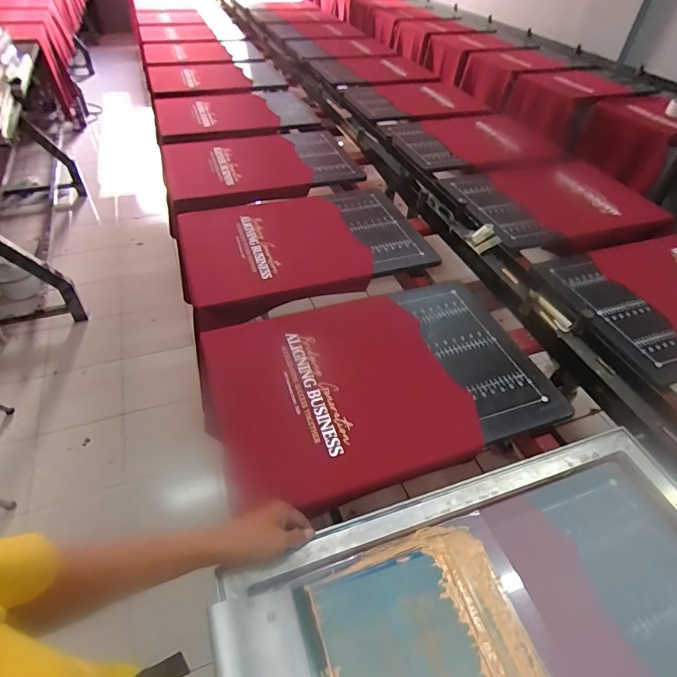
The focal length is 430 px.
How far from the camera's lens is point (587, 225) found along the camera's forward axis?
4.168 feet

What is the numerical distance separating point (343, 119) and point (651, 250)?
1.199m

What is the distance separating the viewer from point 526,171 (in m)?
1.329

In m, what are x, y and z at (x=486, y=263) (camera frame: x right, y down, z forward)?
(0.356, -0.180, 1.036)

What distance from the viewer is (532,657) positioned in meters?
0.505

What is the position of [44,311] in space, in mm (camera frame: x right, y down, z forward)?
(-1171, -107, 1713)

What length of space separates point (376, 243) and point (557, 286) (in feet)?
1.465

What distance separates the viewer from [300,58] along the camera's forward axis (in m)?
2.280

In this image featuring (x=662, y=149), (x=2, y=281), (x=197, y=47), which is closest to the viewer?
(x=662, y=149)

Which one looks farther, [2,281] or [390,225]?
[2,281]

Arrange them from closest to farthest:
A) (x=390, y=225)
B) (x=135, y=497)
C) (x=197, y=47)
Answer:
(x=390, y=225)
(x=135, y=497)
(x=197, y=47)

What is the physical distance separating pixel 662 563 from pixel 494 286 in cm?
61.4

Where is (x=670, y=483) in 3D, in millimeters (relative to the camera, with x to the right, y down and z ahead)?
(499, 217, 645)

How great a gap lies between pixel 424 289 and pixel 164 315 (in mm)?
1374

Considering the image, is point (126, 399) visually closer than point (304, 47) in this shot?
Yes

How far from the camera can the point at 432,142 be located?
1644 millimetres

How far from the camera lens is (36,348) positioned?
1725 millimetres

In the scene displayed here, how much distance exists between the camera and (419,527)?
599 mm

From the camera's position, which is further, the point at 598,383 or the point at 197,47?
the point at 197,47

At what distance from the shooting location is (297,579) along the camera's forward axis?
0.543 m

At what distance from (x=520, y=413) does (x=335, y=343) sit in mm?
359

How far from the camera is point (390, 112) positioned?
5.908ft

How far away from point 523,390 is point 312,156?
1.143 metres
